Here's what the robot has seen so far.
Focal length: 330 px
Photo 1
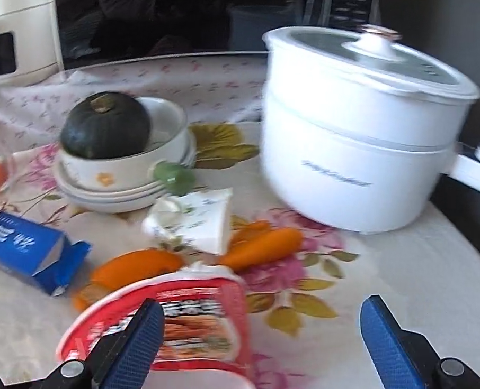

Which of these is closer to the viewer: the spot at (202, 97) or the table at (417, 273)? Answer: the table at (417, 273)
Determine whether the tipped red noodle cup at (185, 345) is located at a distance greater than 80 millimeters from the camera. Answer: yes
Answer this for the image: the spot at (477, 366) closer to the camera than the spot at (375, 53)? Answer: yes
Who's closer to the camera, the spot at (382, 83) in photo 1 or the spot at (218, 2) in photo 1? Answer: the spot at (382, 83) in photo 1
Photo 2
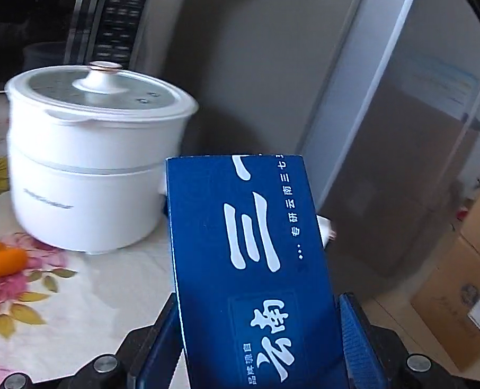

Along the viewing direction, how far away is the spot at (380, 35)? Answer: around 326 millimeters
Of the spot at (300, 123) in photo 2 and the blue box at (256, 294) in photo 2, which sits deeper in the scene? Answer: the spot at (300, 123) in photo 2
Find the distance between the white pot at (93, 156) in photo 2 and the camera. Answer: around 290 millimeters
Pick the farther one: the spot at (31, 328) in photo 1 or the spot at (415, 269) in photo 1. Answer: the spot at (415, 269) in photo 1
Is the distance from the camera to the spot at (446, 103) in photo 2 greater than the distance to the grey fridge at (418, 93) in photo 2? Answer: yes
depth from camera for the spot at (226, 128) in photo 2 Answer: around 583 millimeters
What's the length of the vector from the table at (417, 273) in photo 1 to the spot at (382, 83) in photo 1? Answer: around 195 millimeters
